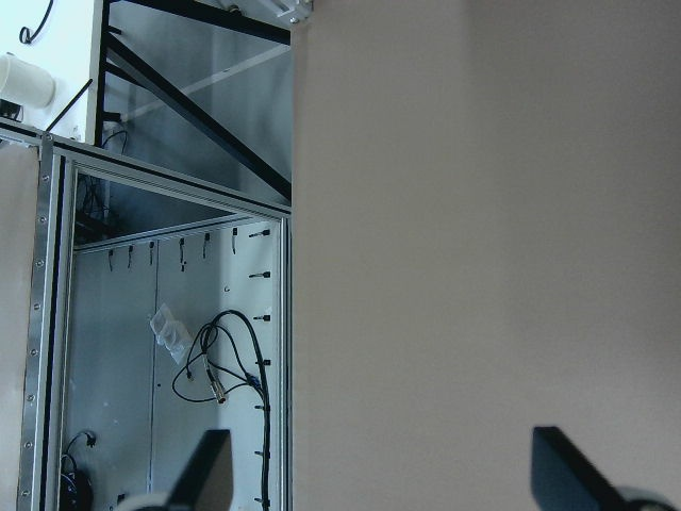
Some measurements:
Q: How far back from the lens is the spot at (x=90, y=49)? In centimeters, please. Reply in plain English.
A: From where the picture was taken, the spot at (x=90, y=49) is about 91.5 centimeters away.
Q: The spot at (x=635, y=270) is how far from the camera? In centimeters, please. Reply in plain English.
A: In camera coordinates, the spot at (x=635, y=270) has a depth of 36.1 centimeters.
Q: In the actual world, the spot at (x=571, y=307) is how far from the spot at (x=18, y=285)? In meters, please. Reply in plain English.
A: The vector from the spot at (x=571, y=307) to the spot at (x=18, y=285) has a length of 0.854 meters.
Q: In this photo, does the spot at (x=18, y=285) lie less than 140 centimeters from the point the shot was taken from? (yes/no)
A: Yes
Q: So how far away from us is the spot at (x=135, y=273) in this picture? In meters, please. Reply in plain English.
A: From where the picture was taken, the spot at (x=135, y=273) is about 1.677 meters away.
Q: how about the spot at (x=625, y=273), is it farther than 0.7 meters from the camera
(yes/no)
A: No
